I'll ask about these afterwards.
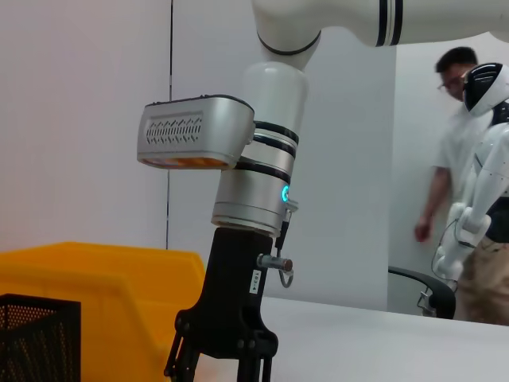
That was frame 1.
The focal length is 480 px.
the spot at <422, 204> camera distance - 238.7 cm
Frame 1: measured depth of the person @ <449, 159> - 234.6 cm
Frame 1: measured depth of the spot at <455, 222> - 198.9 cm
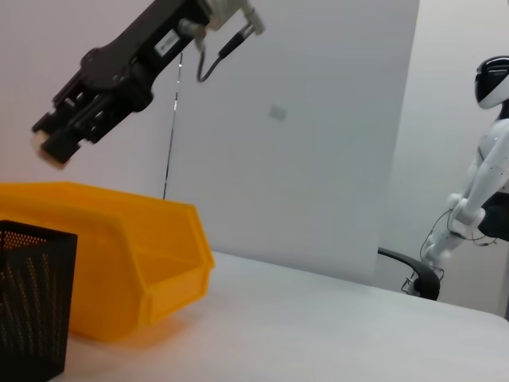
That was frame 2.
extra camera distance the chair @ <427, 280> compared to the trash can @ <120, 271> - 83.1 cm
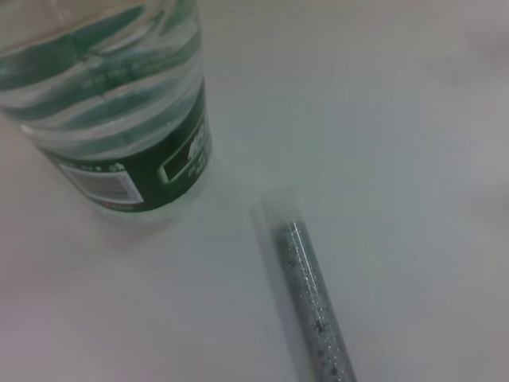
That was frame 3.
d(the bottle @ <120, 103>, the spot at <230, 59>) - 13.0 cm
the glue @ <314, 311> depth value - 20.0 cm
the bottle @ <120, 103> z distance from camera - 12.2 cm
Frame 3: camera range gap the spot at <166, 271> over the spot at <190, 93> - 6.6 cm
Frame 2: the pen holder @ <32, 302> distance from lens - 33.5 cm
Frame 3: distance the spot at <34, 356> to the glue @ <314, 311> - 11.4 cm
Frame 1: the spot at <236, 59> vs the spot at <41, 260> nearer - the spot at <41, 260>
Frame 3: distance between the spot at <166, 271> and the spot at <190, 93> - 9.3 cm
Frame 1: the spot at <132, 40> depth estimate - 79.4 cm
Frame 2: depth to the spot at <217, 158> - 88.6 cm
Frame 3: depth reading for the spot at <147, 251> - 21.0 cm
